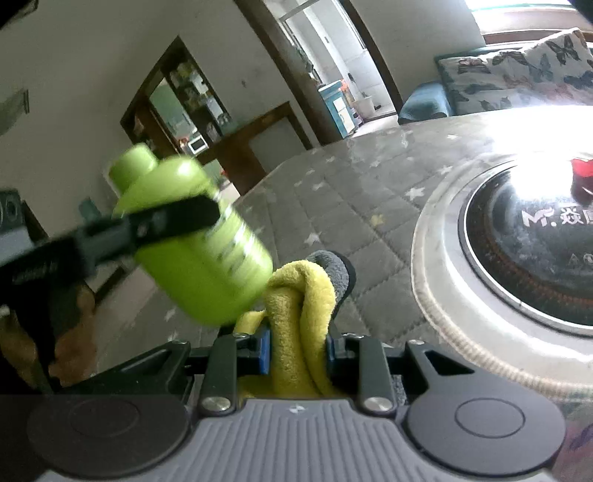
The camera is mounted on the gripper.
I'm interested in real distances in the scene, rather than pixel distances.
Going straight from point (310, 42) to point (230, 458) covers 4.4 metres.
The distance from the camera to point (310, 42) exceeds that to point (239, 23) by 1.4 metres.
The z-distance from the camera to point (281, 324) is 0.1 metres.
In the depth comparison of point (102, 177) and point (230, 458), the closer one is point (230, 458).
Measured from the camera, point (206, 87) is 2.5 metres away.
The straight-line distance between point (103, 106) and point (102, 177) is 1.1 metres.
